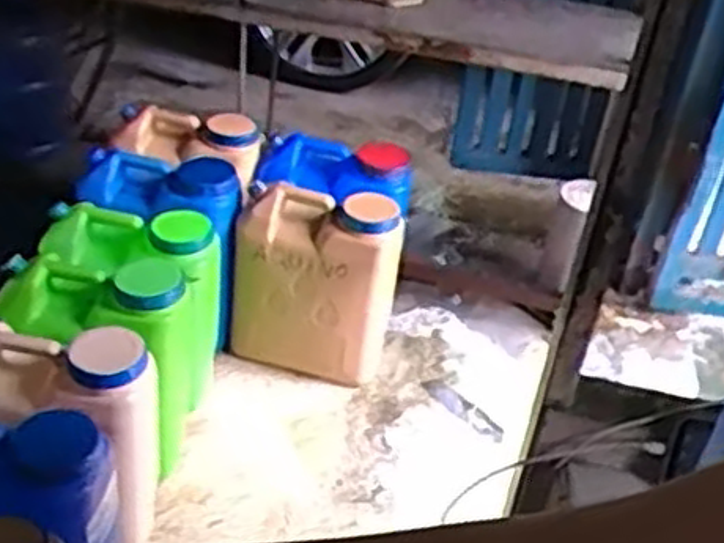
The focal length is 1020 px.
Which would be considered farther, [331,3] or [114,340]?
[331,3]

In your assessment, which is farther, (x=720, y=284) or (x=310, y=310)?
(x=720, y=284)

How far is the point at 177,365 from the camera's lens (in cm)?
190.9

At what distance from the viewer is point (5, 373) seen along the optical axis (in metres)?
1.616

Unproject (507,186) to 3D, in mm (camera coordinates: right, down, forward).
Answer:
(414, -242, 2908)

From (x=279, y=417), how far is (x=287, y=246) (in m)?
0.366

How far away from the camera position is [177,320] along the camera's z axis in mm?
1878

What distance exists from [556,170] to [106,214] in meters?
1.387

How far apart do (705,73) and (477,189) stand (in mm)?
785

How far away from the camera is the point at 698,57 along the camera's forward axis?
2.335m

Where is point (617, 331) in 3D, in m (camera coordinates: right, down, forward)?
(0.625, 0.146, 2.497)

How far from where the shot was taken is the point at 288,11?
2187 millimetres

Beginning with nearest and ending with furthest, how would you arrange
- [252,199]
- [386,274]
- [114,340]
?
[114,340]
[252,199]
[386,274]

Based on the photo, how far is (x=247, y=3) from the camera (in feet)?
7.357

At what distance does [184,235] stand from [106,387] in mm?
446

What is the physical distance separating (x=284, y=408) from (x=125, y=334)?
2.163 feet

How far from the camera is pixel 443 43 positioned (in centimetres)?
215.5

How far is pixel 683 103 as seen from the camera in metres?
2.408

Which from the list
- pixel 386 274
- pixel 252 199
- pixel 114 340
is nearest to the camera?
pixel 114 340

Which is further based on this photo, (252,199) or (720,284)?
(720,284)

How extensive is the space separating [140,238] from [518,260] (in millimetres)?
1099

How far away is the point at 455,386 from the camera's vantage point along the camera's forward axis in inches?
87.61

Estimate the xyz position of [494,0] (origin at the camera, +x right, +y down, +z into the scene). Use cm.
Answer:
(30.2, -61.5, 232.3)
